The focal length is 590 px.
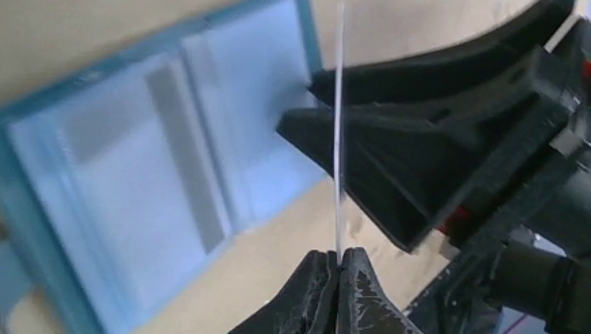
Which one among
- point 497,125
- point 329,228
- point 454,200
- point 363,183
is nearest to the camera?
point 497,125

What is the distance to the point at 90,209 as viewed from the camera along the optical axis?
217mm

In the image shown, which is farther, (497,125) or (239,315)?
(239,315)

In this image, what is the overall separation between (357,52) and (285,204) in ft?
0.323

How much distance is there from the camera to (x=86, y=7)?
8.23 inches

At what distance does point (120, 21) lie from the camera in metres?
0.219

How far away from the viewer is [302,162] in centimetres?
29.5

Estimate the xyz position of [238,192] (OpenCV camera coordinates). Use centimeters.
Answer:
(-2.5, 1.1, 26.8)

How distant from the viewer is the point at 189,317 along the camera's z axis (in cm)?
28.0

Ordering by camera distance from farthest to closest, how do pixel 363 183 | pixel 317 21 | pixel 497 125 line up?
pixel 317 21 > pixel 363 183 > pixel 497 125

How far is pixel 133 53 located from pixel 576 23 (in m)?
0.165

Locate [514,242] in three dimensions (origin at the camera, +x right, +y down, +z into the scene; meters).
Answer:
(0.208, 0.072, 0.534)

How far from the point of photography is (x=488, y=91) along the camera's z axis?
19.5 centimetres

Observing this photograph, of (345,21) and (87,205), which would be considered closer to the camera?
(87,205)

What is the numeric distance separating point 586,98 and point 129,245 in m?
0.174

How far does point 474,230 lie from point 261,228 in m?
0.118

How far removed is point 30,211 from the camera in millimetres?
201

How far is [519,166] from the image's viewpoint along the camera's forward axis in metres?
0.195

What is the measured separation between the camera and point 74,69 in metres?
0.211

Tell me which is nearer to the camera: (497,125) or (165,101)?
(497,125)

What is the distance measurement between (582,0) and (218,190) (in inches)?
20.88

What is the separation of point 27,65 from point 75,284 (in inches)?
3.06

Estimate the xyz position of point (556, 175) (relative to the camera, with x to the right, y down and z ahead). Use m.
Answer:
(0.089, 0.003, 0.190)
